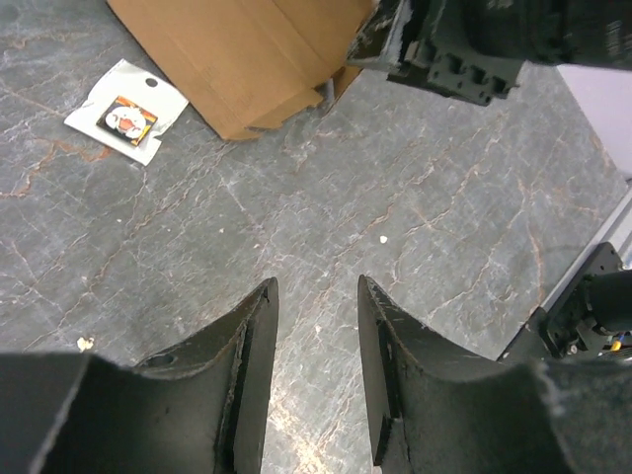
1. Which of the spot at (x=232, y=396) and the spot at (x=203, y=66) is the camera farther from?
The spot at (x=203, y=66).
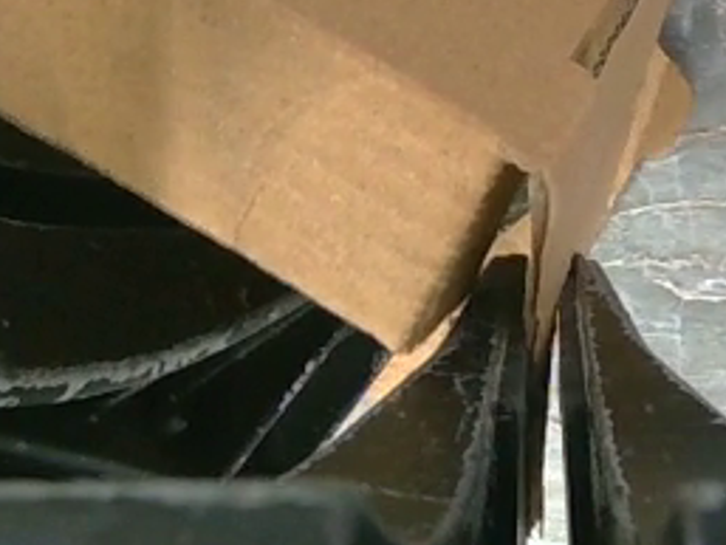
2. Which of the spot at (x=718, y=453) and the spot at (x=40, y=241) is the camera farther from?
The spot at (x=40, y=241).
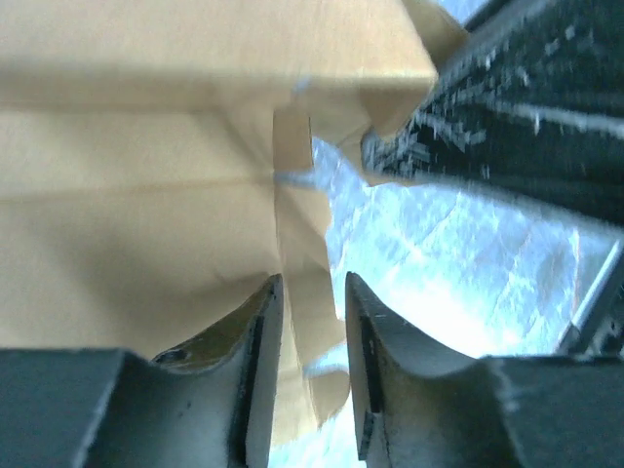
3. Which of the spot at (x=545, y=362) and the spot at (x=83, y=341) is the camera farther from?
The spot at (x=83, y=341).
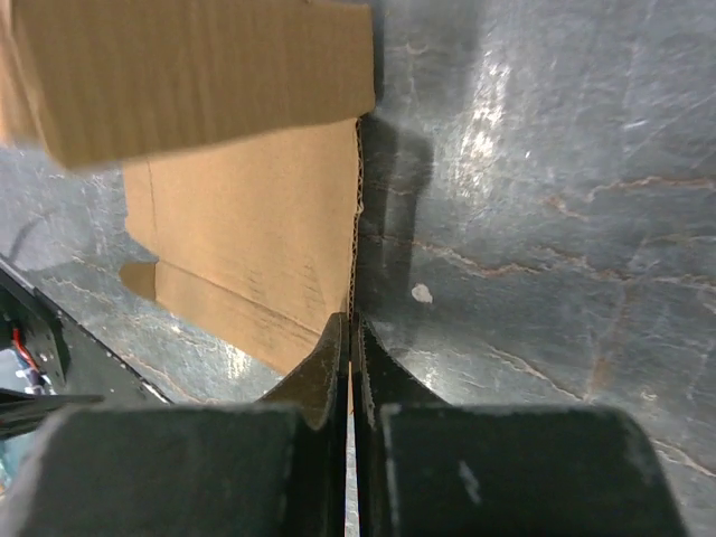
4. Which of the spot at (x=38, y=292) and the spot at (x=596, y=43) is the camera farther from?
The spot at (x=38, y=292).
